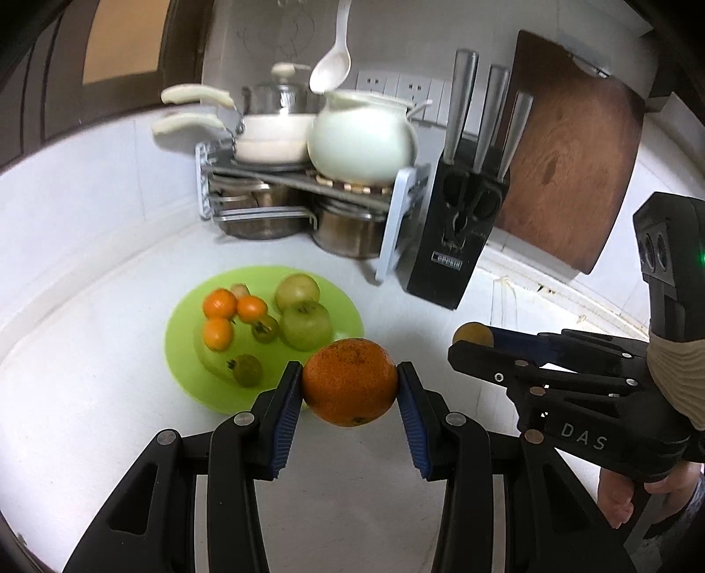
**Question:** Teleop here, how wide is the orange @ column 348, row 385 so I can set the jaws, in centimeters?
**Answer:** Something like 3.9 cm.

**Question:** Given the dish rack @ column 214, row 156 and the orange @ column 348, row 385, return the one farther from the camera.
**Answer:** The dish rack is the farther one.

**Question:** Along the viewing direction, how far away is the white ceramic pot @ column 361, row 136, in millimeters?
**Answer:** Around 281 mm.

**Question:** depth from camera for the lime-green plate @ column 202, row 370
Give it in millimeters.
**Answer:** 227 mm from the camera.

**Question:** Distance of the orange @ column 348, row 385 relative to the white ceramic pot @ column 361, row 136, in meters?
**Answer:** My estimate is 0.291 m.

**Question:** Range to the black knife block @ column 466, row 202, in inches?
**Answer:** 10.8 in, roughly.

